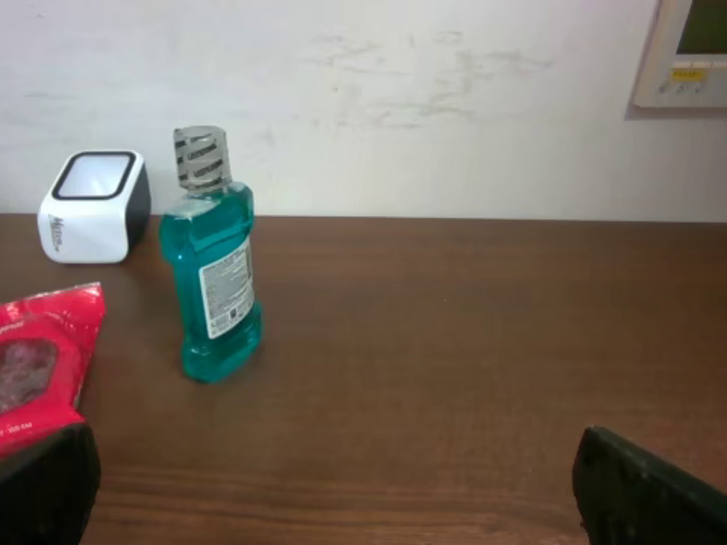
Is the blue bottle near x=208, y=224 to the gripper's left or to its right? left
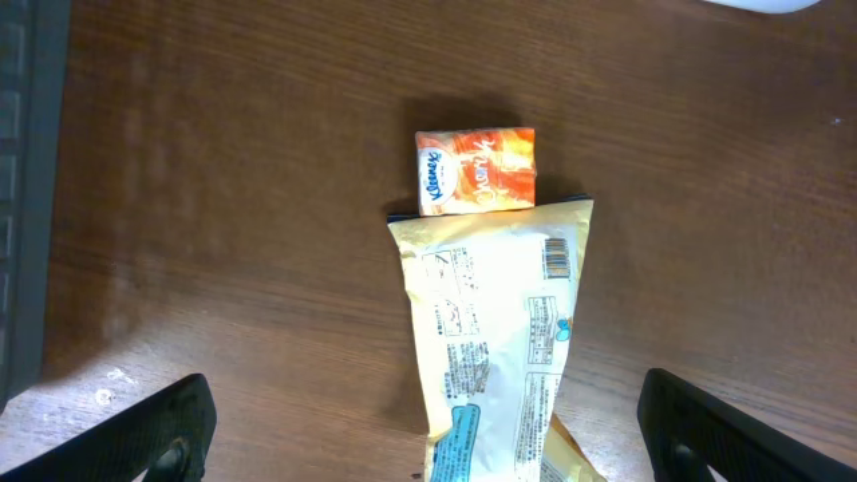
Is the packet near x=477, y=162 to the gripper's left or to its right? right
